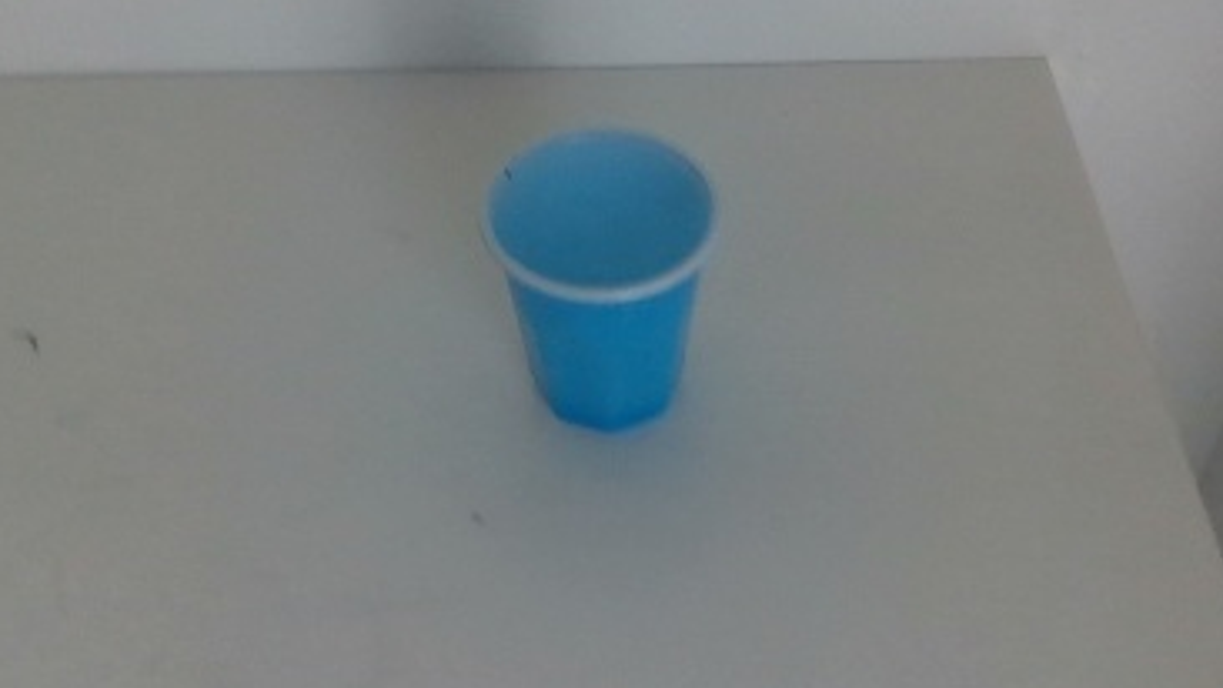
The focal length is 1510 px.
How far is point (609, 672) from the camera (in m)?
0.449
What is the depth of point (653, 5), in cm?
59.0
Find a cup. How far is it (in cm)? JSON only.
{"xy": [599, 215], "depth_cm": 48.0}
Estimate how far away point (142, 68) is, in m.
0.599
